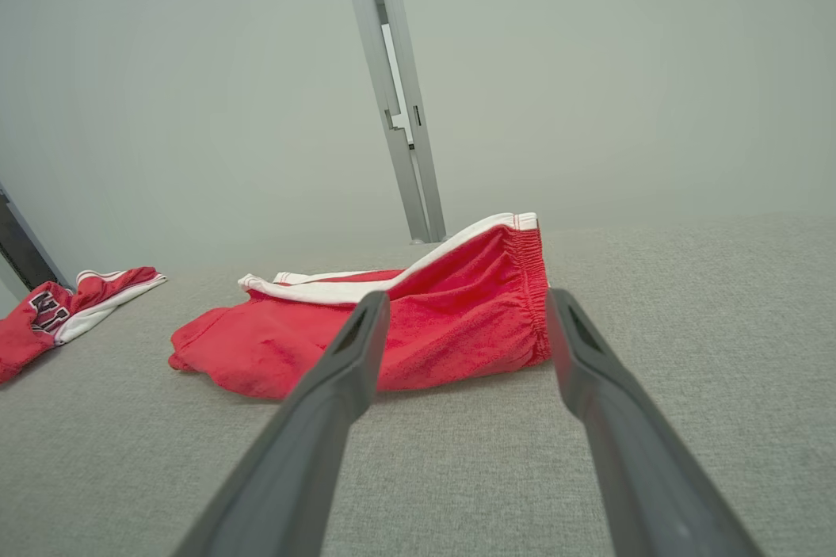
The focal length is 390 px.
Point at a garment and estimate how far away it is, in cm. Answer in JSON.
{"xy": [57, 314], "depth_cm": 42.4}
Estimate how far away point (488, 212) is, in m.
0.781
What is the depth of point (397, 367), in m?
0.252
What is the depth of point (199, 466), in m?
0.246
